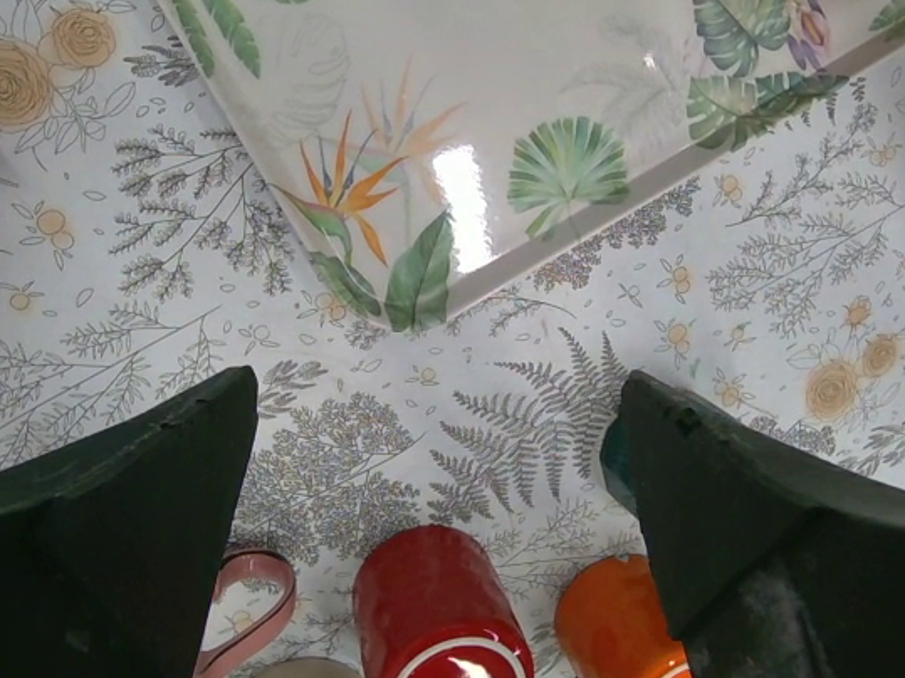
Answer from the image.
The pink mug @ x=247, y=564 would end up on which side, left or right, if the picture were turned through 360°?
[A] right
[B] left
[B] left
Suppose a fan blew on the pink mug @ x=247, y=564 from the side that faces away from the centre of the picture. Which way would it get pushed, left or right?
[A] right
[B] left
[A] right
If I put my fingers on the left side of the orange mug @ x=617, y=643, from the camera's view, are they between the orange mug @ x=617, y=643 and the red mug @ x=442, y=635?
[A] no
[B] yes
[B] yes
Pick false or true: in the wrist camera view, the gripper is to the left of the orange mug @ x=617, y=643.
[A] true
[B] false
[A] true
